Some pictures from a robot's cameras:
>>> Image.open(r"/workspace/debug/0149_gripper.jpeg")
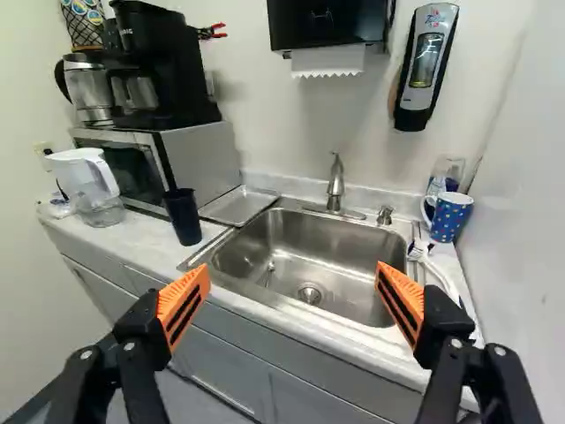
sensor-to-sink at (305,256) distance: 87.9 centimetres.
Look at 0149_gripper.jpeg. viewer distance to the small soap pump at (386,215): 74.0 centimetres.
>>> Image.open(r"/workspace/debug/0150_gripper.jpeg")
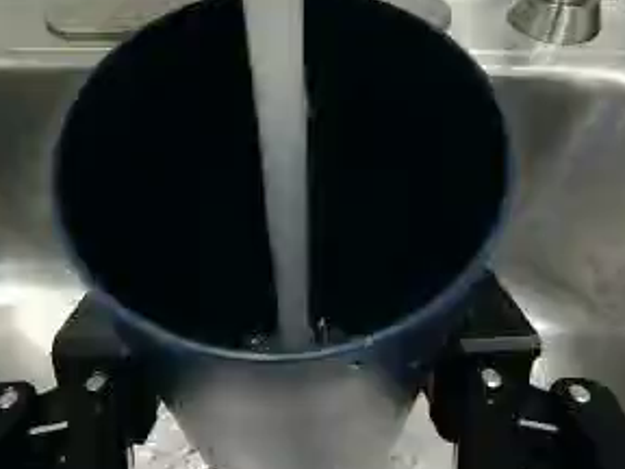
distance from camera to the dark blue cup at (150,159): 12.6 centimetres.
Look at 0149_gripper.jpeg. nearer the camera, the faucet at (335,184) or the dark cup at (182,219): The dark cup.
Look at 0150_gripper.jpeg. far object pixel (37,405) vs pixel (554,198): Pixel (554,198).
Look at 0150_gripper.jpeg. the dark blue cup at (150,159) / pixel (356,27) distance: 6.0 centimetres.
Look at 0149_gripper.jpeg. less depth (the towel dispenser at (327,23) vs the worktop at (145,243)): The towel dispenser.
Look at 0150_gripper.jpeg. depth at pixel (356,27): 11.5 centimetres.
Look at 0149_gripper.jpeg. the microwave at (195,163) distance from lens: 76.1 centimetres.
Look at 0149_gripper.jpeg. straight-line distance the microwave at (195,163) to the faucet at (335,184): 51.3 centimetres.
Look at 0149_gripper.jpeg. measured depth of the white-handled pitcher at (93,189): 68.4 centimetres.
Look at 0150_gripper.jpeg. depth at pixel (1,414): 12.0 centimetres.
